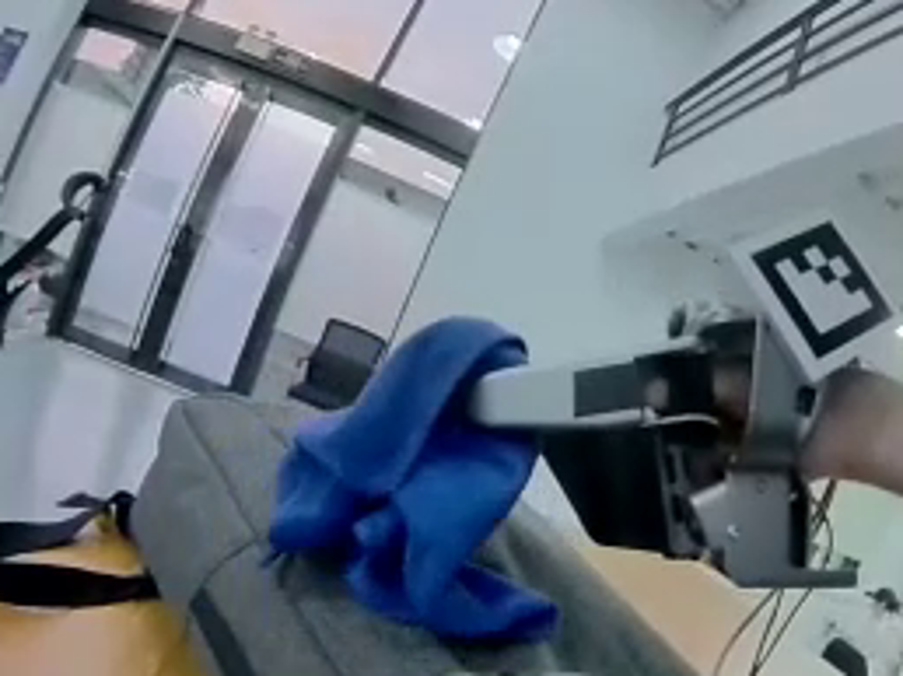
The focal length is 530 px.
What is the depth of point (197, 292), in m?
3.731
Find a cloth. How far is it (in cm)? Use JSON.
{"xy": [407, 478], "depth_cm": 21.6}
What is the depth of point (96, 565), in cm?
30.0
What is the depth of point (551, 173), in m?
3.802
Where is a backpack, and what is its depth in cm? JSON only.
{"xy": [236, 544], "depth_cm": 23.9}
